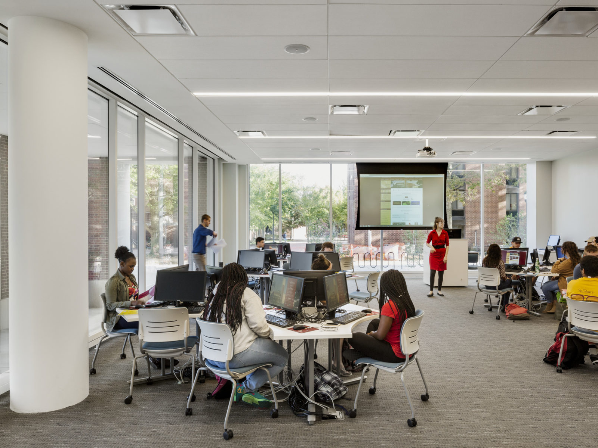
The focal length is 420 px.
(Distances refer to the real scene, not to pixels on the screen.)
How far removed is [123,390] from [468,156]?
398 inches

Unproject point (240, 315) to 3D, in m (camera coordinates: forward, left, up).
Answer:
(3.44, 0.48, -0.74)

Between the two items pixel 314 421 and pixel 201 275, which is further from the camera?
pixel 201 275

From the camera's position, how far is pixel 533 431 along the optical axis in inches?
131

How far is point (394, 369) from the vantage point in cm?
356

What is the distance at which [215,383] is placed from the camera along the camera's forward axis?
14.0 feet

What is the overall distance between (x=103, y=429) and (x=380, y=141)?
24.1 ft

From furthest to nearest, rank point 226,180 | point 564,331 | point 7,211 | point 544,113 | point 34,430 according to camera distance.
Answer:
point 226,180 > point 544,113 > point 564,331 > point 7,211 > point 34,430

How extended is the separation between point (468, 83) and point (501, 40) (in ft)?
4.19

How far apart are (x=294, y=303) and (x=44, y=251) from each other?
7.22ft

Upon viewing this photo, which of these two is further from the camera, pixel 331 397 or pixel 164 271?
pixel 164 271

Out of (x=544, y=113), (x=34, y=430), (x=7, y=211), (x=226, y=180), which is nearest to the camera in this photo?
(x=34, y=430)

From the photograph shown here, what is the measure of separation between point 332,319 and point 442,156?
8467mm

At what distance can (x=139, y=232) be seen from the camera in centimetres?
666

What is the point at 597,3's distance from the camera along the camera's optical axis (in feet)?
10.7

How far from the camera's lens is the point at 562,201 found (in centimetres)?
1175

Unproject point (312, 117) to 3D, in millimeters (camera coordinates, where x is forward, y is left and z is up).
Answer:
(6790, -217, 1710)

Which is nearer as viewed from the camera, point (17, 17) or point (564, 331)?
point (17, 17)

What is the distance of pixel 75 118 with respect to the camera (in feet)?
12.2

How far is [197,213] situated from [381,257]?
589cm

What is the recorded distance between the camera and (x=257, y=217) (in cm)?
1291

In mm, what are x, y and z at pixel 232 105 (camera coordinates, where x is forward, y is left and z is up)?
(6061, 953, 1708)

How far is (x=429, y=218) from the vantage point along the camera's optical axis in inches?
487
